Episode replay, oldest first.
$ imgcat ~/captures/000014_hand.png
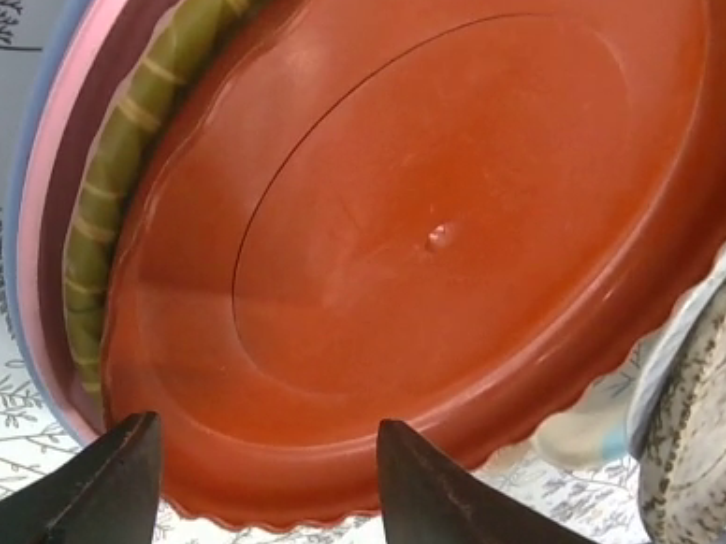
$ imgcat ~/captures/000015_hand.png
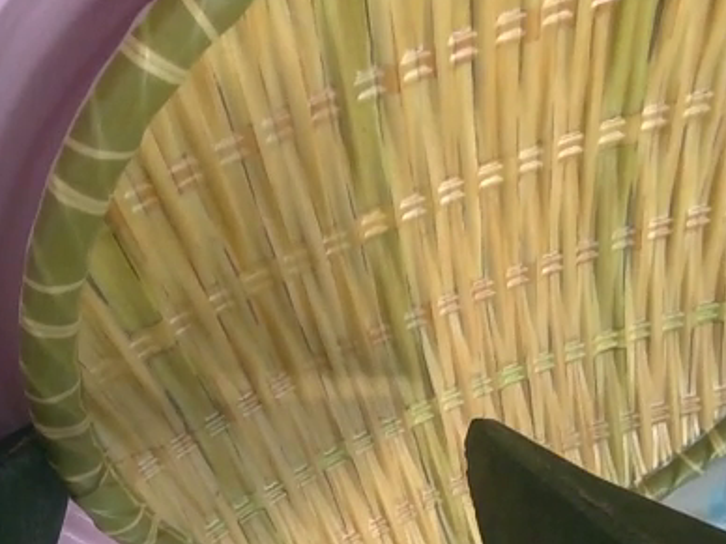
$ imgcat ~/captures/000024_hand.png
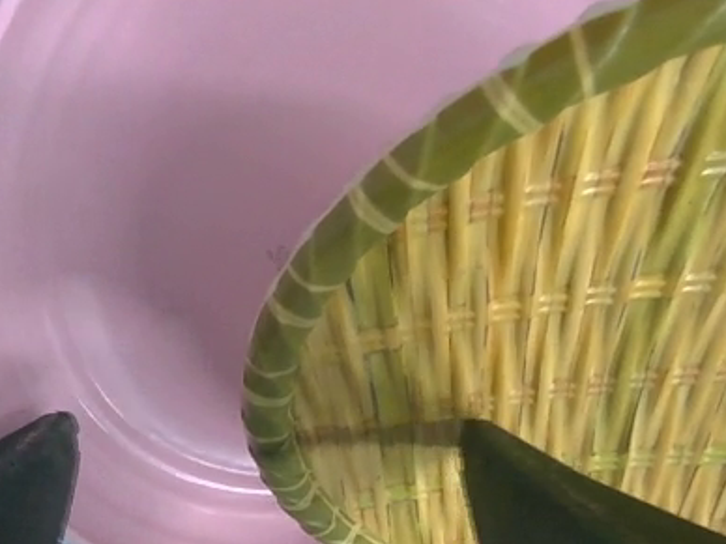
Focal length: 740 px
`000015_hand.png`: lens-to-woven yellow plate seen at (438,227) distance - 139 millimeters.
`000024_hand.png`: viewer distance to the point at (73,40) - 124 millimeters.
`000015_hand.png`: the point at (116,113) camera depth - 92 millimeters.
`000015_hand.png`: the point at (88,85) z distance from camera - 102 millimeters.
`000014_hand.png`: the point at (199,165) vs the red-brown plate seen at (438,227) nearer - The point at (199,165).
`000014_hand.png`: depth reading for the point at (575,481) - 422 millimeters.
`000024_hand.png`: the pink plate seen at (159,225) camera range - 151 millimeters.
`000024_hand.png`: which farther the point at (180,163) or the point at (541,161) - The point at (180,163).
